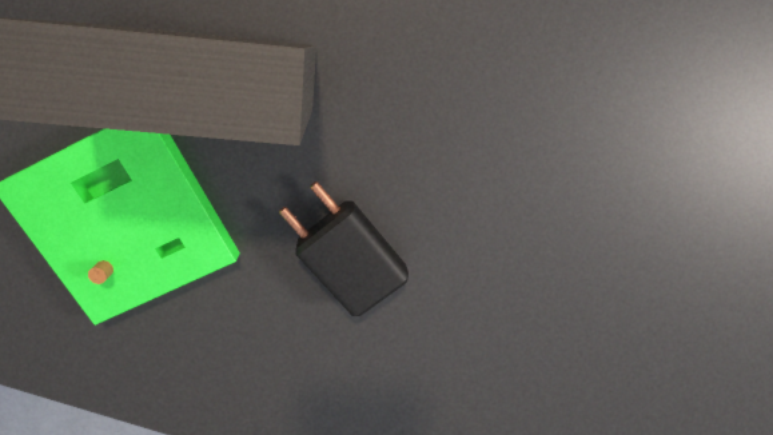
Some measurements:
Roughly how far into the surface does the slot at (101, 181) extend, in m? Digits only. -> 0.010
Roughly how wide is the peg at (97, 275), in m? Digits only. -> 0.008
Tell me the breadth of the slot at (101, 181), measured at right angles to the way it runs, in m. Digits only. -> 0.011
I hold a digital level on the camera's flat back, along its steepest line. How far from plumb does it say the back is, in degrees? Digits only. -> 71
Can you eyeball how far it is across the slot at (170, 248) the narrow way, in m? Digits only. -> 0.006
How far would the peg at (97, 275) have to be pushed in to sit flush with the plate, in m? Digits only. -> 0.009
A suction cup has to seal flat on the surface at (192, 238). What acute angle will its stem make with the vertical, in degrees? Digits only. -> 0
